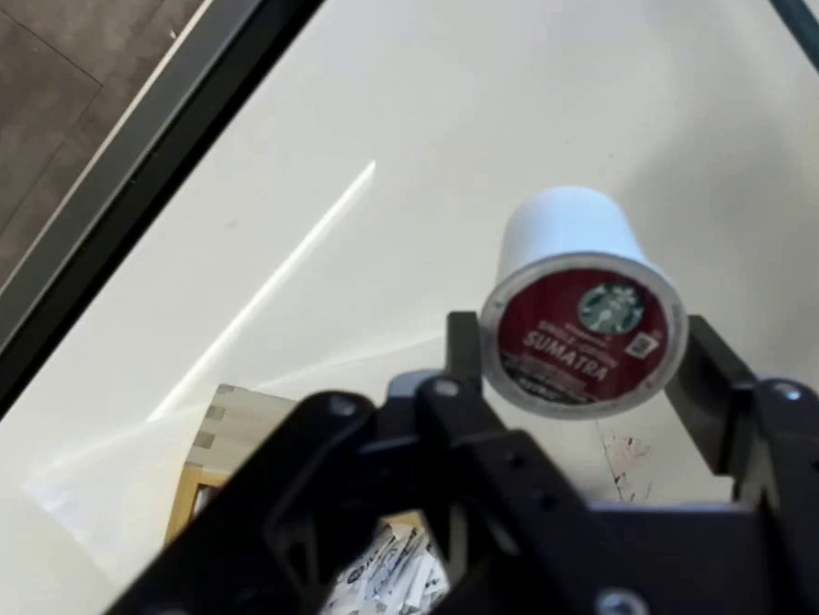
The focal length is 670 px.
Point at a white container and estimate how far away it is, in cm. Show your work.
Position in the image: (585, 322)
Endpoints: (498, 283), (687, 336)
Size in the image = sqrt((687 - 498)^2 + (336 - 283)^2) = 196 px
Actual size: about 4.5 cm
Depth = focal length * actual size / size in the image = 670 * 4.5 / 196 = 15.4 cm
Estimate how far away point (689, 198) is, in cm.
31.1
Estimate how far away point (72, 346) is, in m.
0.317
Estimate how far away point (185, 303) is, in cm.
31.3
